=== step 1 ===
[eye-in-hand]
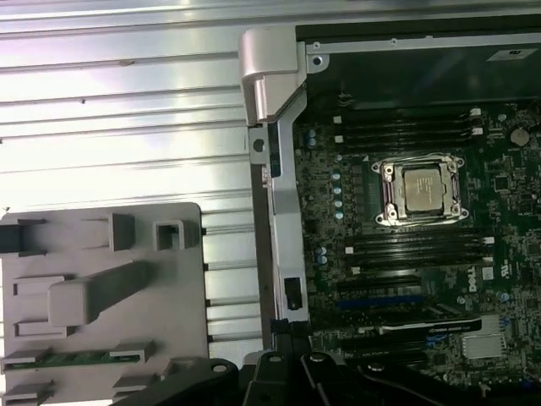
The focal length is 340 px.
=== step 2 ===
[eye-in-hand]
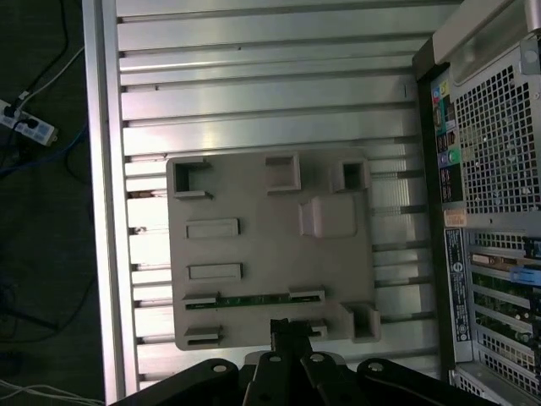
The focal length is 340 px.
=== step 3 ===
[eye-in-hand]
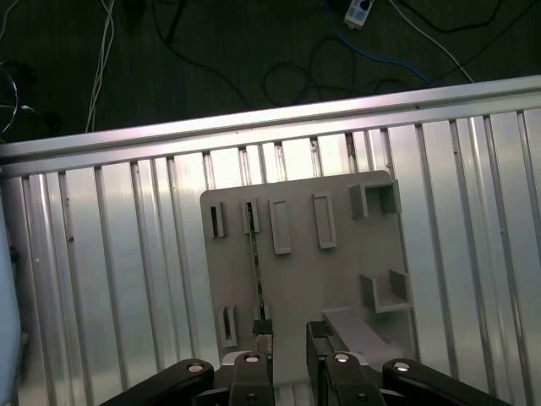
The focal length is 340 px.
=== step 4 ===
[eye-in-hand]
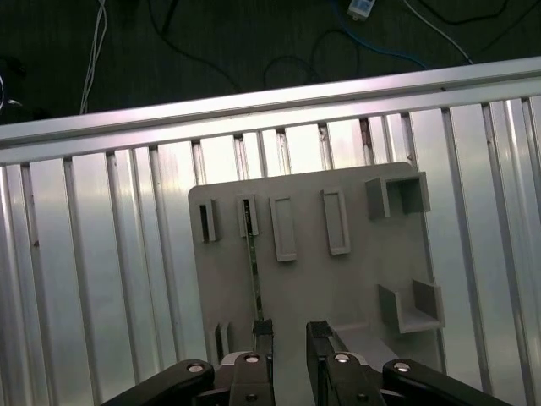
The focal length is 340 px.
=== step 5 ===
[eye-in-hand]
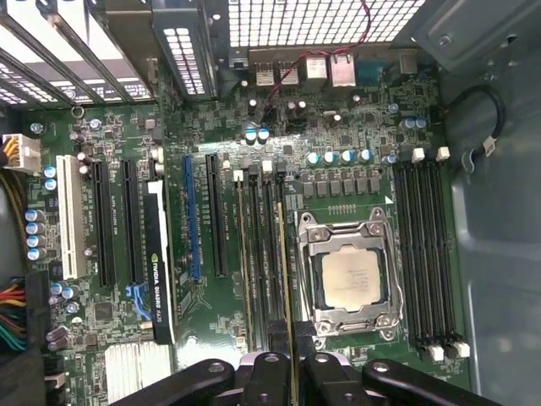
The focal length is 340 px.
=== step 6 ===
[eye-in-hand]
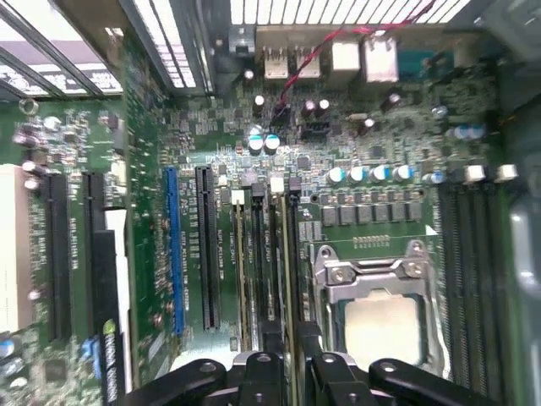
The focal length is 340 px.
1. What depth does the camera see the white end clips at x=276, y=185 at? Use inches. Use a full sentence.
The white end clips at x=276, y=185 sit 7.0 inches from the camera.
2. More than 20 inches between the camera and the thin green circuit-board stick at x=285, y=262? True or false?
False
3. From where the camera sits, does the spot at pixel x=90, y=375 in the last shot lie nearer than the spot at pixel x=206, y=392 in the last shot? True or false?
False
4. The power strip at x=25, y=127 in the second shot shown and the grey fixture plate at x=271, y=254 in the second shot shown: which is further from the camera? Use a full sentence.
Comparing the power strip at x=25, y=127 in the second shot shown with the grey fixture plate at x=271, y=254 in the second shot shown, the object at greater depth is the power strip.
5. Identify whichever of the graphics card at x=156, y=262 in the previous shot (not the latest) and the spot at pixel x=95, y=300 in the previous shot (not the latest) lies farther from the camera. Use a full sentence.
For the graphics card at x=156, y=262 in the previous shot (not the latest) versus the spot at pixel x=95, y=300 in the previous shot (not the latest), the deeper object is the spot at pixel x=95, y=300 in the previous shot (not the latest).
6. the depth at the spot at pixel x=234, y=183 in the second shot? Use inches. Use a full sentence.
The camera sees the spot at pixel x=234, y=183 in the second shot at a depth of 14.3 inches.
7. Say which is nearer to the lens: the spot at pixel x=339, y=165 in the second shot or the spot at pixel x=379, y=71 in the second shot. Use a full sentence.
Out of the spot at pixel x=339, y=165 in the second shot and the spot at pixel x=379, y=71 in the second shot, closest to the camera is the spot at pixel x=339, y=165 in the second shot.
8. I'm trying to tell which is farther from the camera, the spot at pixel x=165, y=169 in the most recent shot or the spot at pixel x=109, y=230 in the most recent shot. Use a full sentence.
Between the spot at pixel x=165, y=169 in the most recent shot and the spot at pixel x=109, y=230 in the most recent shot, the greater distance from the camera belongs to the spot at pixel x=165, y=169 in the most recent shot.
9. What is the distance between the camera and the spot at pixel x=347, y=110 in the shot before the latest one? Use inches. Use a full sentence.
The camera is separated from the spot at pixel x=347, y=110 in the shot before the latest one by 10.4 inches.
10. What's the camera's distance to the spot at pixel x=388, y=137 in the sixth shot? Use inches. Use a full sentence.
The estimated depth of the spot at pixel x=388, y=137 in the sixth shot from the camera is 8.0 inches.
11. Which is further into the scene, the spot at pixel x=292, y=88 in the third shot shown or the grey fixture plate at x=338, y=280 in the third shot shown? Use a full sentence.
As for the spot at pixel x=292, y=88 in the third shot shown and the grey fixture plate at x=338, y=280 in the third shot shown, the farther away is the spot at pixel x=292, y=88 in the third shot shown.
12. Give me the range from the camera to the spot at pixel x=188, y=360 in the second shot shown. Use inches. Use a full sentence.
Seen from the camera, the spot at pixel x=188, y=360 in the second shot shown lies at a depth of 14.2 inches.
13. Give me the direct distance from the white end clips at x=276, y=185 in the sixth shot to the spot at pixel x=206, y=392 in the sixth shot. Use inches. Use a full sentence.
Going straight from the white end clips at x=276, y=185 in the sixth shot to the spot at pixel x=206, y=392 in the sixth shot covers 4.3 inches.
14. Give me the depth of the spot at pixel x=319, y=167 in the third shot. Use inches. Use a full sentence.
Measured from the camera, the spot at pixel x=319, y=167 in the third shot is 14.7 inches away.
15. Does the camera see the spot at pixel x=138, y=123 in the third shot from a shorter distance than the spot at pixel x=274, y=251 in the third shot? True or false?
False
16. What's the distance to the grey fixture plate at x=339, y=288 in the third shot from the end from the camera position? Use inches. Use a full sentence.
In camera coordinates, the grey fixture plate at x=339, y=288 in the third shot from the end has a depth of 11.9 inches.
